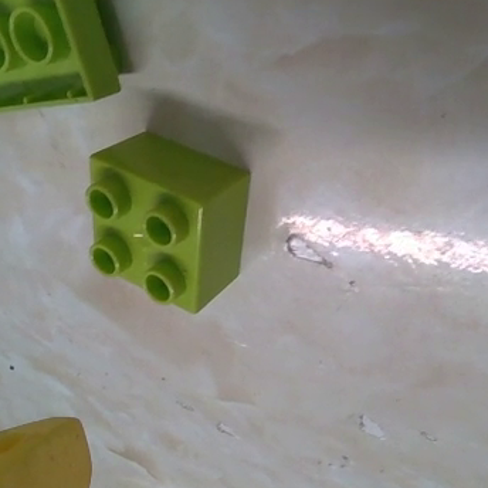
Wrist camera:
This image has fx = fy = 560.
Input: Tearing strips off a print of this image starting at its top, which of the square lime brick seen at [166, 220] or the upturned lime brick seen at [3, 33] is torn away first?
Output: the upturned lime brick
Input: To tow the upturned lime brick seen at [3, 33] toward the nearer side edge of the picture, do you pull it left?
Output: yes
